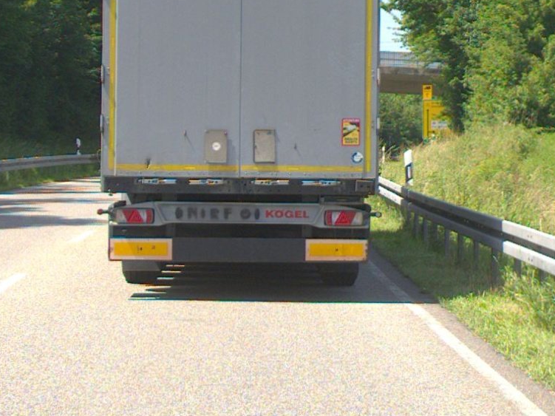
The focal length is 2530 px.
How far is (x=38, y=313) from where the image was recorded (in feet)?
69.9

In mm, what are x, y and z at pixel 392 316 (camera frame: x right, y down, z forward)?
(1002, 935, 22017)

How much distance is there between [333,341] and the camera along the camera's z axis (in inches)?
759

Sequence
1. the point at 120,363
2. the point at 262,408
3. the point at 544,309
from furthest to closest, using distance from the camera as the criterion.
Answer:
the point at 544,309, the point at 120,363, the point at 262,408

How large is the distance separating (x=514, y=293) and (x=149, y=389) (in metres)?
8.71

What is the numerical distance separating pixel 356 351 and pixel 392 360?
2.40 ft

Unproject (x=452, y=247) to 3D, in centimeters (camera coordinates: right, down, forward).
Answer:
(227, 50, 3297)

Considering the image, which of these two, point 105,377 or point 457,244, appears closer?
point 105,377

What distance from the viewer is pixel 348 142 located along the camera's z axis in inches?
885

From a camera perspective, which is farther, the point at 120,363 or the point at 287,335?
the point at 287,335

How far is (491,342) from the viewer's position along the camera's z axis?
19.0 m

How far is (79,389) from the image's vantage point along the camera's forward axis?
1528 centimetres

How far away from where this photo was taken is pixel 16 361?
16984mm

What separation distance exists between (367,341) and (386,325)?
138cm

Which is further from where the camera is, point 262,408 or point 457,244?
point 457,244

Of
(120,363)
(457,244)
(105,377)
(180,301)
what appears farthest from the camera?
(457,244)

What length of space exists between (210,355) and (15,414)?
3.93 m

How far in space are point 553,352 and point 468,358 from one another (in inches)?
24.3

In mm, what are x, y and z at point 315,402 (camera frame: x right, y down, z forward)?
(222, 1122, 14738)

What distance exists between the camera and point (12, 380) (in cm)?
1579

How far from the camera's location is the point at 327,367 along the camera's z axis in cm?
1688

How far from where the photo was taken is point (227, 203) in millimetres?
25960

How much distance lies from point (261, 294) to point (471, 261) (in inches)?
214
